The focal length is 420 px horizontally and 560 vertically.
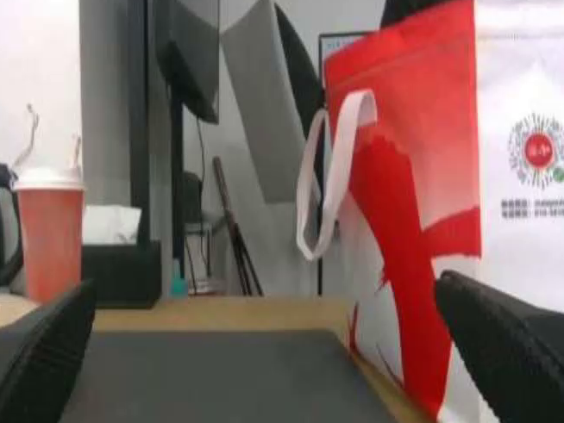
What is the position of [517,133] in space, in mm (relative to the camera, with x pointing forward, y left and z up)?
(356, -183, 45)

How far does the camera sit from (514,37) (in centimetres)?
36.4

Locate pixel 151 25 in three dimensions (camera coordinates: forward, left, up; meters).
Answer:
(1.119, 0.354, 0.376)

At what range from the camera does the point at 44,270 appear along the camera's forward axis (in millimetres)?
482

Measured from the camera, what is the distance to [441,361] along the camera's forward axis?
0.371 m

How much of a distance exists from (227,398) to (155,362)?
0.447ft

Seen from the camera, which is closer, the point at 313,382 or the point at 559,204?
the point at 559,204

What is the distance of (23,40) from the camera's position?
2.867 ft

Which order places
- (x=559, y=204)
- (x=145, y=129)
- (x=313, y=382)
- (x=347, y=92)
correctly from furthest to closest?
(x=145, y=129) → (x=313, y=382) → (x=347, y=92) → (x=559, y=204)

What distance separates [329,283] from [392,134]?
3.006 meters

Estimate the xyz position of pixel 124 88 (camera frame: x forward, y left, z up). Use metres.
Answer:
(1.140, 0.439, 0.257)

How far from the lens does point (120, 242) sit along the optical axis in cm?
83.4

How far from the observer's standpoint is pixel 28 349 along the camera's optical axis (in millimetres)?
81

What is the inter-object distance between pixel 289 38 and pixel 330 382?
5.055 ft

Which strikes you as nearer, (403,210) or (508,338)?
(508,338)

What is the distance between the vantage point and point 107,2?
3.384 feet

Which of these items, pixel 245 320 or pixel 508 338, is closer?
pixel 508 338

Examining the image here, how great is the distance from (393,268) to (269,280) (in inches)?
127.75

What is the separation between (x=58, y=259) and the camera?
0.488m

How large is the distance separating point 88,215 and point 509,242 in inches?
30.19

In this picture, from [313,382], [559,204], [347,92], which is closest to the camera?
[559,204]

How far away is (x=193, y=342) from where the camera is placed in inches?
23.98
